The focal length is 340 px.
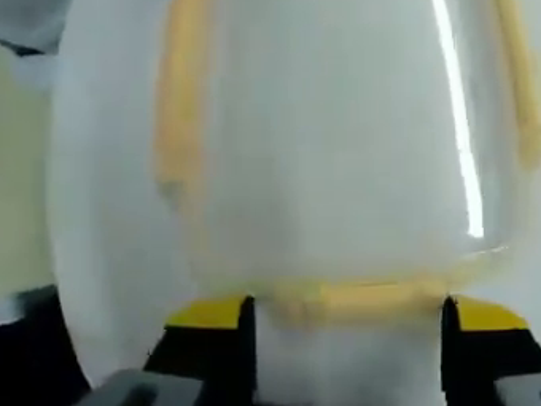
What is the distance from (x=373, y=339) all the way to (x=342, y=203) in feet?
0.190

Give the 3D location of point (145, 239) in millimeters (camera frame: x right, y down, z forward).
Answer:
(-58, 18, 147)

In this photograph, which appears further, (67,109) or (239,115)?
(67,109)

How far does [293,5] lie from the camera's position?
0.128 meters

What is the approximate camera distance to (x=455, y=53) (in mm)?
112

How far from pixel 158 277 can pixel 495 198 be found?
0.488 ft

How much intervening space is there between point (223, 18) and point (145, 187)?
8.4 centimetres

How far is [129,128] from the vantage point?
5.84 inches

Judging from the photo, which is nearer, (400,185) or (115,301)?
(400,185)

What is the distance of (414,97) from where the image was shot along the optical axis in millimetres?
117

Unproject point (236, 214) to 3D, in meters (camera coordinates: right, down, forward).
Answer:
(-0.014, 0.005, 0.136)

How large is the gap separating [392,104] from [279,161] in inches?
1.96

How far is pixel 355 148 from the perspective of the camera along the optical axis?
0.123 m

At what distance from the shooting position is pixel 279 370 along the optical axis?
0.135 metres

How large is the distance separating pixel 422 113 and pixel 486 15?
0.059 metres

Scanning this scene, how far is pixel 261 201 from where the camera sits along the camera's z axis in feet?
0.435

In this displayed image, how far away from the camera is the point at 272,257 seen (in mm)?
132

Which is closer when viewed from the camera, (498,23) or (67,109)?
(498,23)

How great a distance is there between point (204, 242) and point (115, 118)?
0.248ft

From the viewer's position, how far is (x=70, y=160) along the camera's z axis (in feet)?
0.521

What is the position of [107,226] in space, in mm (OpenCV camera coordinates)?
(-82, 14, 153)
